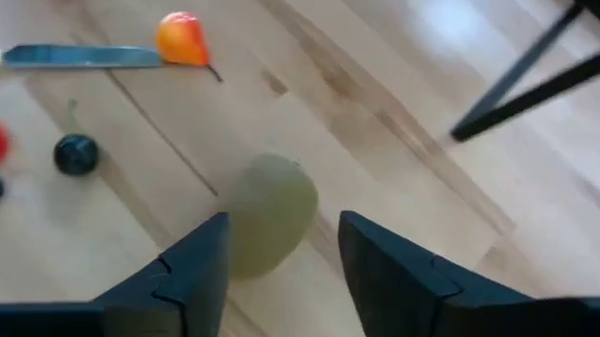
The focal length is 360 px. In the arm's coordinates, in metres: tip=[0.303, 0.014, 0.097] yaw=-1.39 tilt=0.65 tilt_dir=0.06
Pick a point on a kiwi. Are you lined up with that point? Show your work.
Kiwi: pixel (268, 215)
Where the gripper would land, going straight down: (263, 249)
Gap right in the image ≈ 0.002 m
Gap up in the image ≈ 0.017 m
Image right, in the arm's axes = (cos(yaw), sin(yaw)) = (cos(-1.39), sin(-1.39)) = (0.180, -0.984)
Image up, in the arm's axes = (-sin(yaw), cos(yaw)) = (0.984, 0.180)
Move = gap right * image right + gap up * image up = 0.002 * (0.180, -0.984) + 0.017 * (0.984, 0.180) = (0.017, 0.001) m
Target = tip + move = (0.303, 0.014) + (0.017, 0.001) = (0.320, 0.015) m
Length of the move = sqrt(0.017^2 + 0.001^2) = 0.017 m
Lined up (within 0.02 m)? 0.017 < 0.02, so yes
